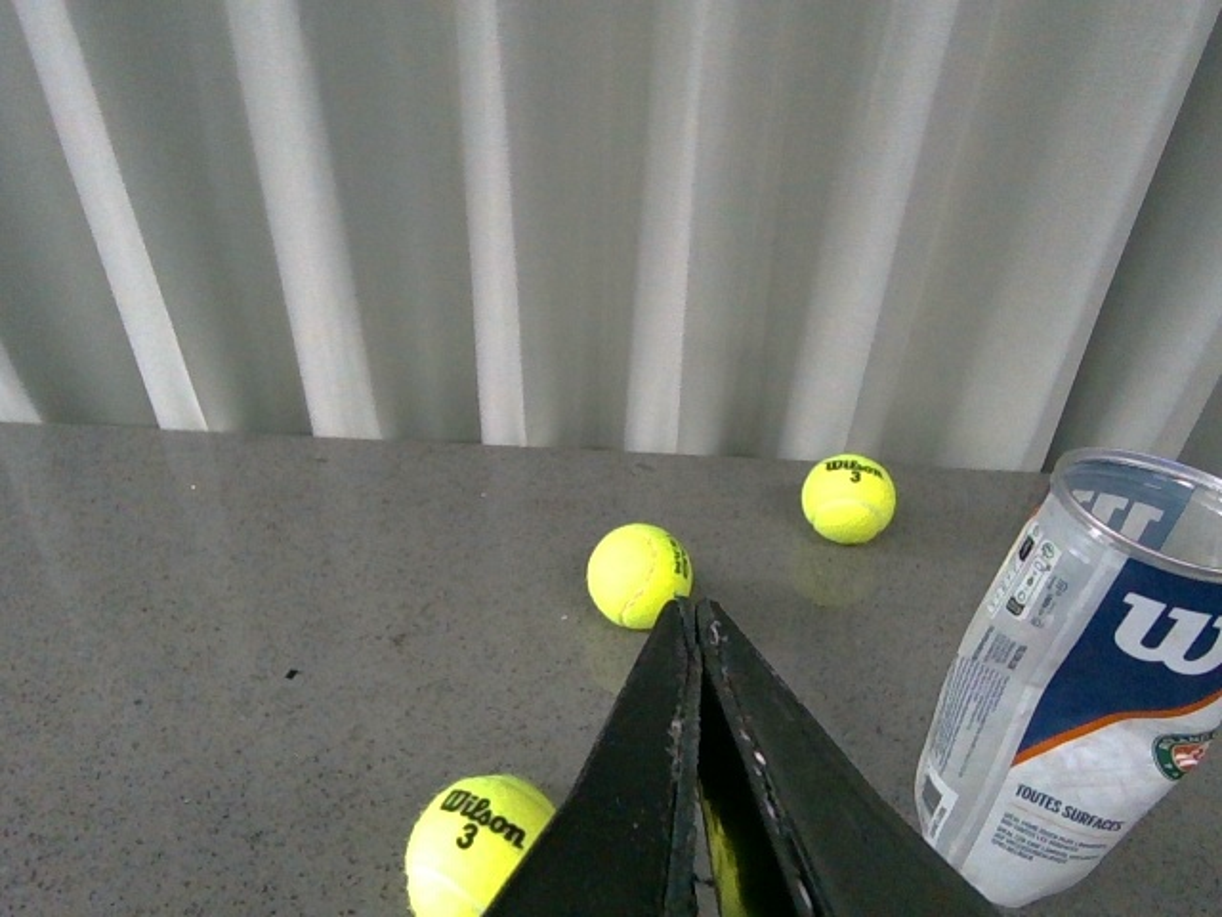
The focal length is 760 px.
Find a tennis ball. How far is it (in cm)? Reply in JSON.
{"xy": [638, 568], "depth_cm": 46.4}
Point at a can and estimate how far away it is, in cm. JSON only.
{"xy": [1079, 702], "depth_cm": 28.3}
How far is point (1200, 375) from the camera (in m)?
0.644
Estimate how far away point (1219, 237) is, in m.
0.586
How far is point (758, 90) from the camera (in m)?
0.541
